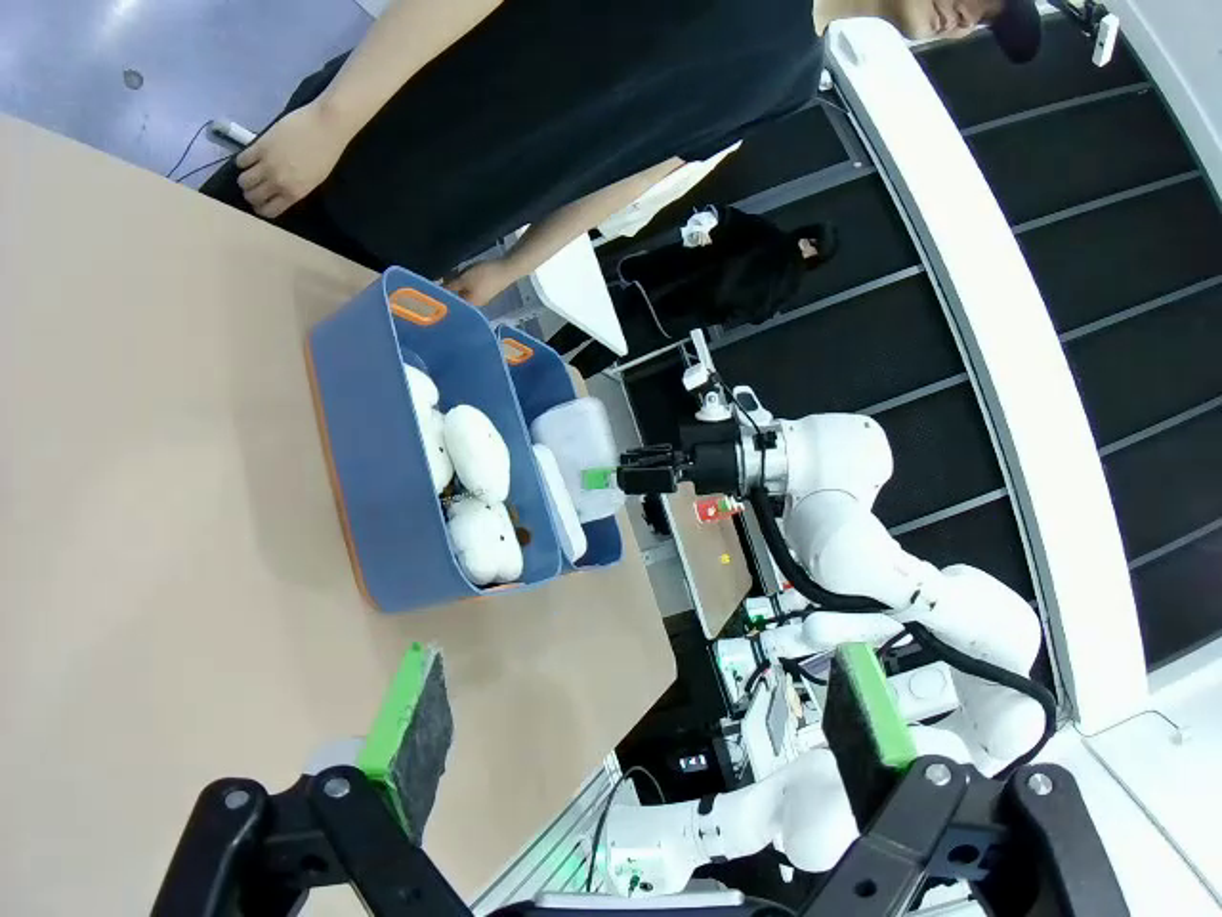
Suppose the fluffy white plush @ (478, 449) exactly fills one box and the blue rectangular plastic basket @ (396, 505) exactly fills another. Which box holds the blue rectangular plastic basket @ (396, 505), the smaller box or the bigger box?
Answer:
The bigger box.
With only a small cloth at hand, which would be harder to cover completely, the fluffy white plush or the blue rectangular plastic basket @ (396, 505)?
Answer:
The blue rectangular plastic basket.
